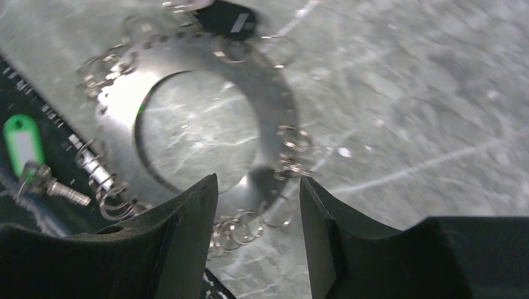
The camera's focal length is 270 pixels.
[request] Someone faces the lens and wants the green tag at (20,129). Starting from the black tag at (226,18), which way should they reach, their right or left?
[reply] right
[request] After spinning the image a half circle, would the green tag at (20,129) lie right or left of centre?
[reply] right
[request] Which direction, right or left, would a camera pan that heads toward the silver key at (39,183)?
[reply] left
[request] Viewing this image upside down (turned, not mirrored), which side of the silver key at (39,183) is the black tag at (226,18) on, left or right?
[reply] left
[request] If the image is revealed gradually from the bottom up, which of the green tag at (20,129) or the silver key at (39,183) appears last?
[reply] the green tag
